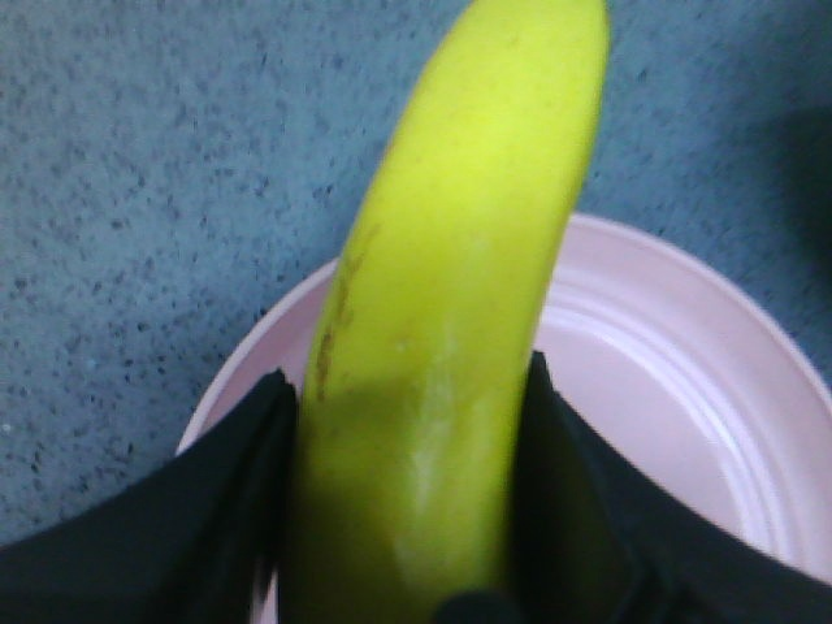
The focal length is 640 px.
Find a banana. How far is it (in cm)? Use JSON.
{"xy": [420, 351], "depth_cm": 9.8}
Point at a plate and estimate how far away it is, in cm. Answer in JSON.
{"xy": [680, 371], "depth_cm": 19.7}
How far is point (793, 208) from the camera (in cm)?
23.5
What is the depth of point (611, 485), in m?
0.085
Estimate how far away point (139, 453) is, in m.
0.184
